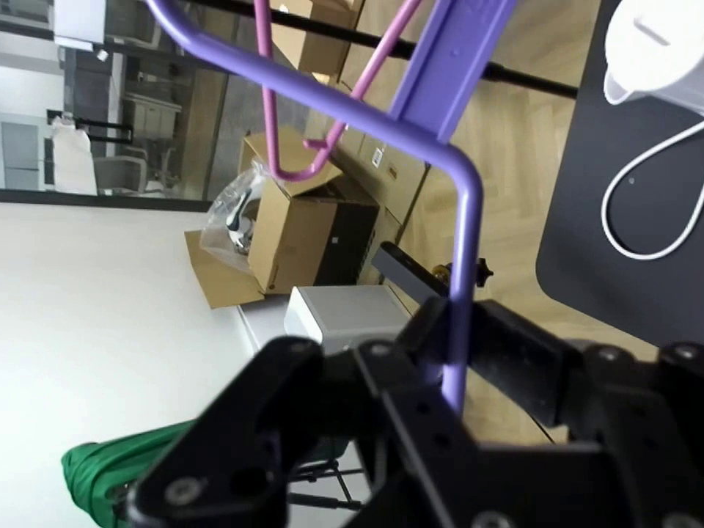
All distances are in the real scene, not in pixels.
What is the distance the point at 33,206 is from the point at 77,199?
10.27 inches

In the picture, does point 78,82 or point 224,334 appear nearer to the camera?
point 224,334

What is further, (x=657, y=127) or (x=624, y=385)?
(x=657, y=127)

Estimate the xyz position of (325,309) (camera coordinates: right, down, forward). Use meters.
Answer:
(-0.126, 0.213, 2.537)

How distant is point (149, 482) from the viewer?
84 millimetres

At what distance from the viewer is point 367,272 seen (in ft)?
9.867

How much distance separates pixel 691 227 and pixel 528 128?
4.339ft

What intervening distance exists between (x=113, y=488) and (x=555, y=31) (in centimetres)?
196.7

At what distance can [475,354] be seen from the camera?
0.515ft

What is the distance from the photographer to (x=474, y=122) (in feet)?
7.188

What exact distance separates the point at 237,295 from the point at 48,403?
1.020 metres

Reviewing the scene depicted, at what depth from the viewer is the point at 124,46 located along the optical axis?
3422mm

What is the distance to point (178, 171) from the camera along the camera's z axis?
4296mm

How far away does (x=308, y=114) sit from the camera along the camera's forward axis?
12.143 ft

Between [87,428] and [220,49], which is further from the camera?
[87,428]

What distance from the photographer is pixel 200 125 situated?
4.261 m

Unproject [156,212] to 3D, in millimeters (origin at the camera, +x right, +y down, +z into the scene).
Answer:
(-1368, -362, 3802)

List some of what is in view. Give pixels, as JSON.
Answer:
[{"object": "purple hanger", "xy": [467, 213]}, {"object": "pink hanger", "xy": [270, 132]}, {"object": "black bar", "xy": [536, 78]}]
